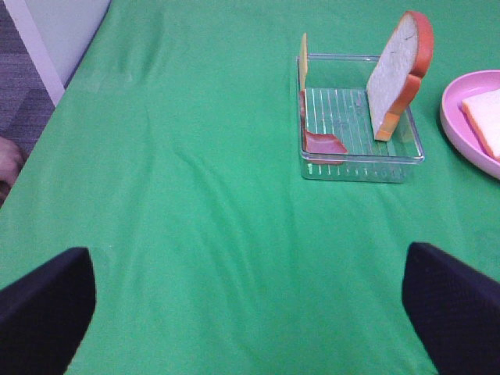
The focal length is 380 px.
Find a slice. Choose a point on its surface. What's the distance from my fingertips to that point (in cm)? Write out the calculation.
Where the fingertips would meet: pixel (248, 271), depth ≈ 12.1 cm
Slice: pixel (393, 86), depth ≈ 46.0 cm
Forward = object depth − fingertip depth = 46.0 − 12.1 = 33.9 cm
Right of the fingertips ≈ 17.2 cm
Down from the fingertips ≈ -13.1 cm
Distance = √(forward² + right² + down²) = √(33.9² + 17.2² + (-13.1)²) = 40.2 cm
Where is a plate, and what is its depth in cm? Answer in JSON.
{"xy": [476, 82], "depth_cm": 54.8}
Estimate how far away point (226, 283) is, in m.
0.374
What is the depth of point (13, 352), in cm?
8.1
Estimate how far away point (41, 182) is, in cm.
45.0
